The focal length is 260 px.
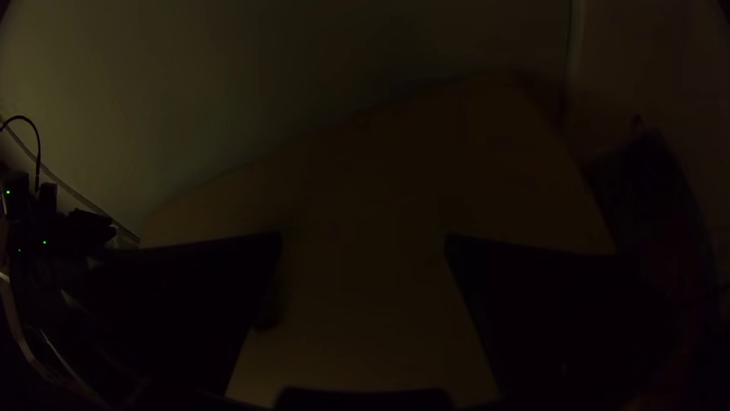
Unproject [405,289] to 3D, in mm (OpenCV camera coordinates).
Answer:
(55, 152, 316)

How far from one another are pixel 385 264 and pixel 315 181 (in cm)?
21.3

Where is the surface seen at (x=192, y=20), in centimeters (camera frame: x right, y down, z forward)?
(-30.4, -27.1, 32.9)

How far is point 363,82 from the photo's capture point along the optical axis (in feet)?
1.653

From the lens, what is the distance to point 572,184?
290mm

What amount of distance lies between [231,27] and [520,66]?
0.616 meters

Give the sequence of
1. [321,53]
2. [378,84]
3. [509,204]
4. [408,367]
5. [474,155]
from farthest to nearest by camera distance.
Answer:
1. [378,84]
2. [321,53]
3. [474,155]
4. [509,204]
5. [408,367]

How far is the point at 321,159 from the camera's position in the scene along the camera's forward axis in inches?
20.04

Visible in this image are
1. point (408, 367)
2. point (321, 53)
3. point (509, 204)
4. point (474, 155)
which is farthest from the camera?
point (321, 53)

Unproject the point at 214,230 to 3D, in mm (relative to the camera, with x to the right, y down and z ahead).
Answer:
(-344, 133, 525)

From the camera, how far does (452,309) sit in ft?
0.915

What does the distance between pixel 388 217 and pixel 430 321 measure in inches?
6.52

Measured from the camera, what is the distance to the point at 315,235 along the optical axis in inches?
16.39

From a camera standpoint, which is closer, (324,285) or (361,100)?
(324,285)

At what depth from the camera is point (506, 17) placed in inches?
15.69

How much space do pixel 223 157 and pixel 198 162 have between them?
0.083 meters

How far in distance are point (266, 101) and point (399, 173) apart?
0.313 metres

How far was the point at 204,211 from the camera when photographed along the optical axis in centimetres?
58.2

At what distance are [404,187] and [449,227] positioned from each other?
0.097 metres

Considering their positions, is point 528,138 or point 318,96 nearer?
point 528,138

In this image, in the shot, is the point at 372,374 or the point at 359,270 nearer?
the point at 372,374

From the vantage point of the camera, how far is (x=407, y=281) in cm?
32.2

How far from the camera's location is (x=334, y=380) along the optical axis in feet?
0.892
